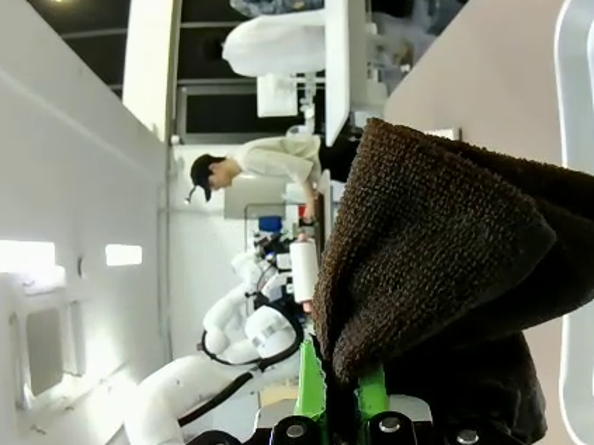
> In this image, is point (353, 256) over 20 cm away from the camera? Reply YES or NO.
NO
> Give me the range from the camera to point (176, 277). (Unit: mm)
5756 mm
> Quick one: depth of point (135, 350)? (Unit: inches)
182.2 in
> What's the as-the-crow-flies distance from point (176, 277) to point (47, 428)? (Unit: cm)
303.5 cm
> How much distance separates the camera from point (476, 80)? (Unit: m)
0.615 m
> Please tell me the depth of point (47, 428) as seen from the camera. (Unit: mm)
2804 mm
